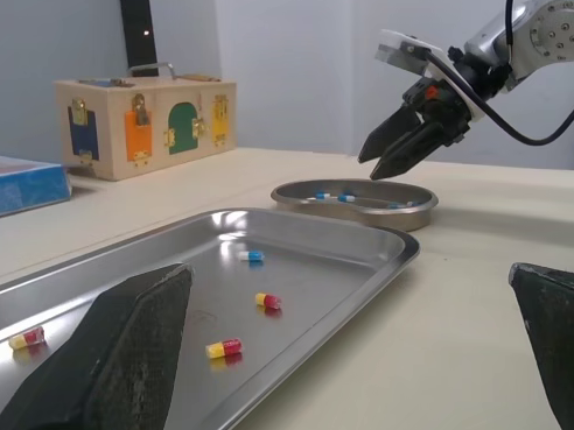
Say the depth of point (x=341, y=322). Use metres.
0.25 m
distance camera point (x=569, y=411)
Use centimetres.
8 cm
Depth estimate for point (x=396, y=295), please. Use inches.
12 in
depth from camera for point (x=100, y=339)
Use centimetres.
7 cm
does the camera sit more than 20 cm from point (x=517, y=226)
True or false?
True
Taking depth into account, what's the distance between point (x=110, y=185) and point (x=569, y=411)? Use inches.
26 in
